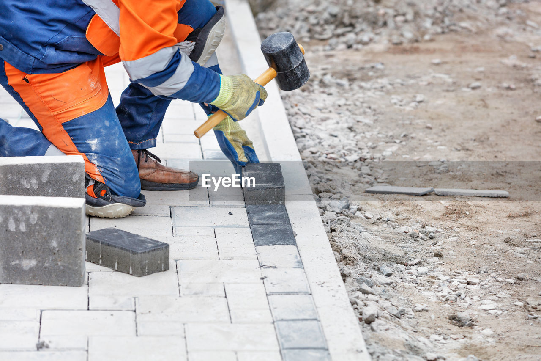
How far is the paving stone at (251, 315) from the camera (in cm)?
591.4
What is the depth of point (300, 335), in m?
5.656
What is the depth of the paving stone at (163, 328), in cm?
564.1
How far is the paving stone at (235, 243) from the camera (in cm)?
723.4
